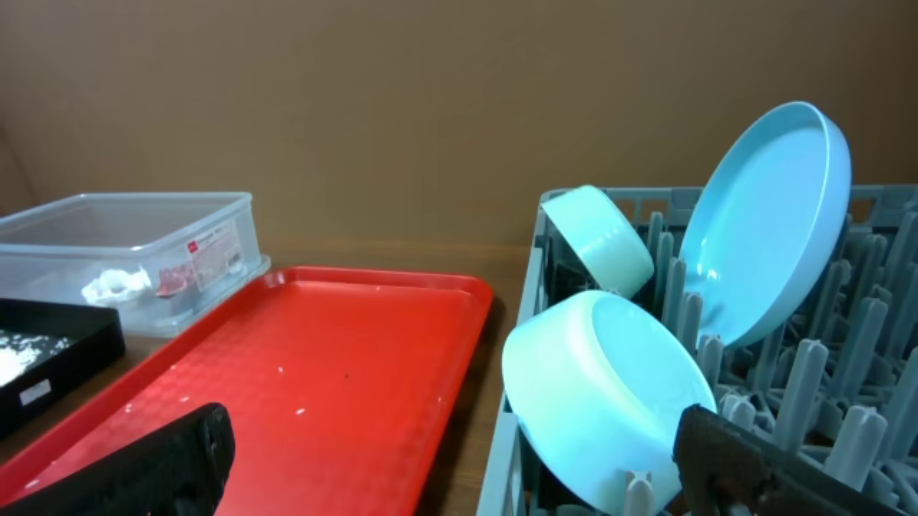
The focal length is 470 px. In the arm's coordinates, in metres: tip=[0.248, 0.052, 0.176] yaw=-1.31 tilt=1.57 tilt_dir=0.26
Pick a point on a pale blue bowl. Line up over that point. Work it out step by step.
Pale blue bowl: pixel (766, 222)
Going straight down, the gripper lands: below the picture
Gap right in the picture ≈ 0.227 m
Gap up in the picture ≈ 0.255 m
Picture right, in the arm's axes = (cos(yaw), sin(yaw)) = (cos(-1.31), sin(-1.31)) = (0.258, -0.966)
Picture up, in the arm's axes = (-sin(yaw), cos(yaw)) = (0.966, 0.258)
Move = gap right × picture right + gap up × picture up = 0.227 × (0.258, -0.966) + 0.255 × (0.966, 0.258) = (0.305, -0.153) m
Target = tip + move = (0.248, 0.052) + (0.305, -0.153) = (0.553, -0.101) m
Length of the move = √(0.305² + (-0.153)²) = 0.341 m
Lined up before the move (within 0.02 m)? 0.341 ≥ 0.02, so no
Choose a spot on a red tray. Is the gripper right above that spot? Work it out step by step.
Red tray: pixel (330, 353)
Going straight down, the gripper lands: below the picture
Gap right in the picture ≈ -0.136 m
Gap up in the picture ≈ 0.291 m
Picture right, in the arm's axes = (cos(yaw), sin(yaw)) = (cos(-1.31), sin(-1.31)) = (0.258, -0.966)
Picture up, in the arm's axes = (-sin(yaw), cos(yaw)) = (0.966, 0.258)
Move = gap right × picture right + gap up × picture up = -0.136 × (0.258, -0.966) + 0.291 × (0.966, 0.258) = (0.246, 0.206) m
Target = tip + move = (0.248, 0.052) + (0.246, 0.206) = (0.494, 0.258) m
Length of the move = √(0.246² + 0.206²) = 0.321 m
Lined up (within 0.02 m)? 0.321 ≥ 0.02, so no
